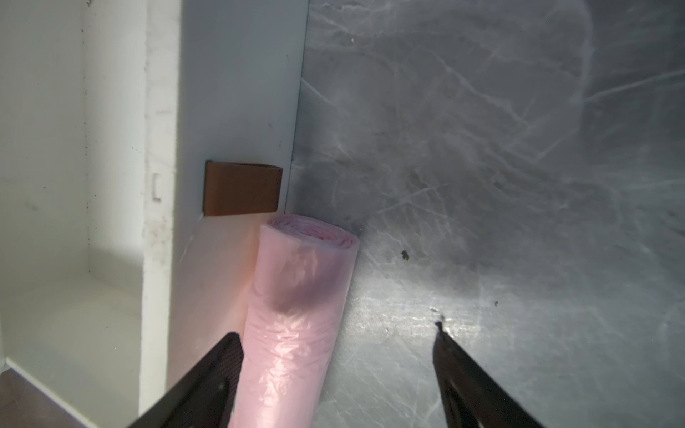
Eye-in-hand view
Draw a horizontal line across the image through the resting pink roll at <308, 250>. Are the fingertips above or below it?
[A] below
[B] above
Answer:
[A]
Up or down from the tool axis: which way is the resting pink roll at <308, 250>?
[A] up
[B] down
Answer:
[A]
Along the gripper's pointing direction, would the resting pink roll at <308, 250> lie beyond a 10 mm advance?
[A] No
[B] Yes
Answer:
[B]
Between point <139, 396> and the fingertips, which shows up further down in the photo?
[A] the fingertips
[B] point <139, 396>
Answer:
[B]
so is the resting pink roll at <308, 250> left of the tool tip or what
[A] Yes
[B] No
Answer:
[A]
